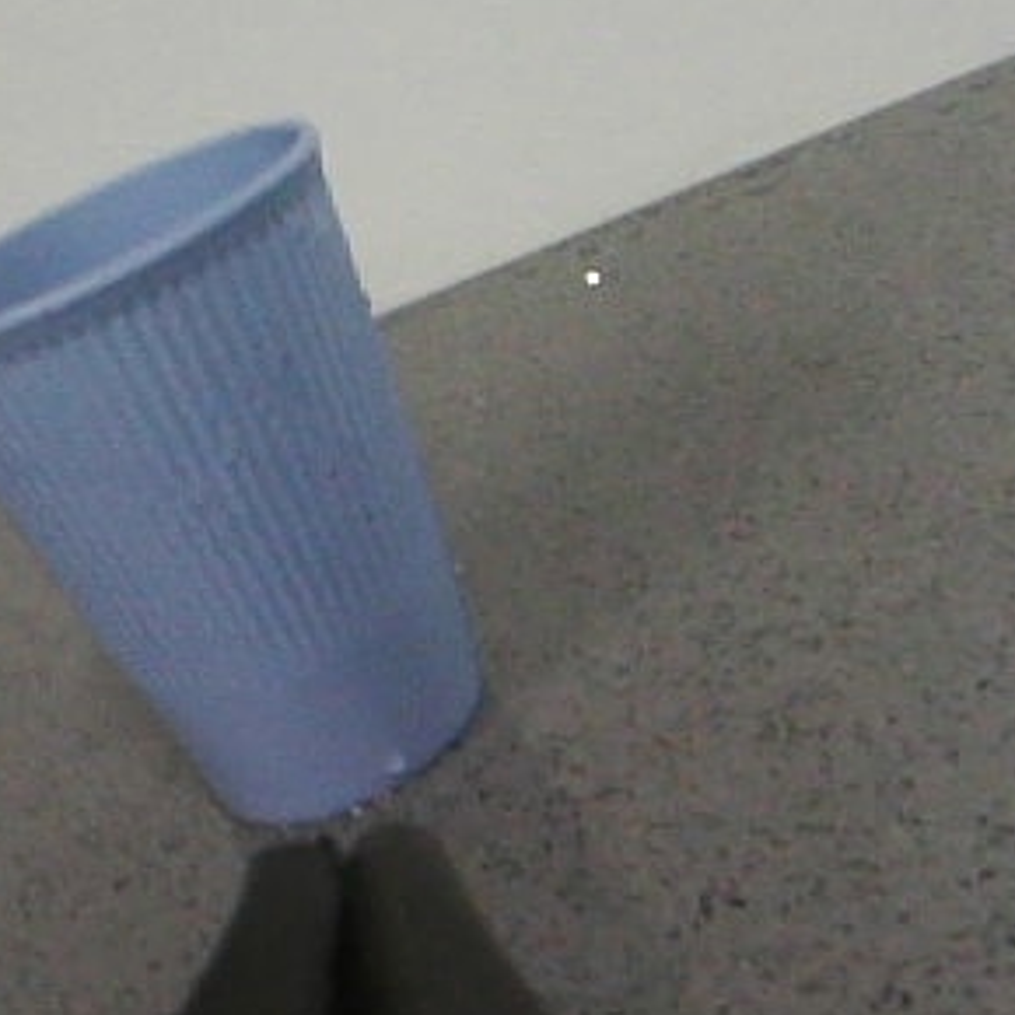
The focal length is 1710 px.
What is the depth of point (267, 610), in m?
0.284
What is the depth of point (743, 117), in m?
0.534
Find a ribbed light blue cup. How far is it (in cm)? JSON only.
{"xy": [152, 365], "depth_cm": 26.1}
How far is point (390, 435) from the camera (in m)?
0.294
